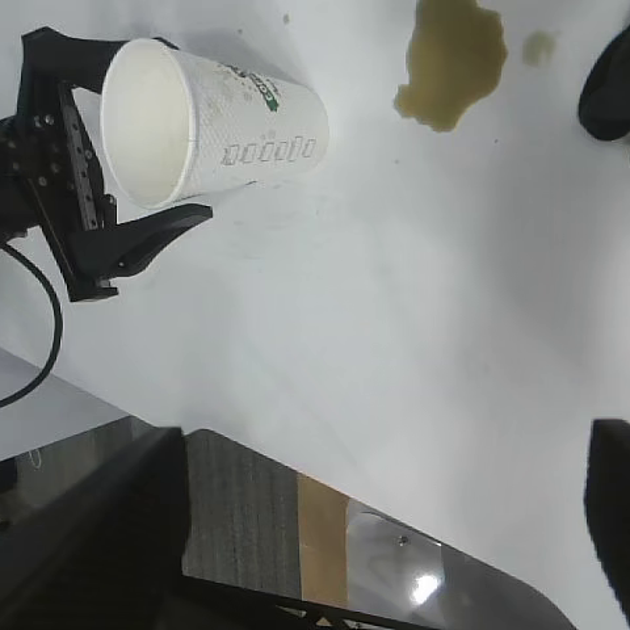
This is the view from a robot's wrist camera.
**To end up at the stain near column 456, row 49, should the cup be nudged left or right?**
Right.

**Considering only width, is the cup too wide to pass between fingers opened to 3.7 centimetres? (yes/no)**
Yes.

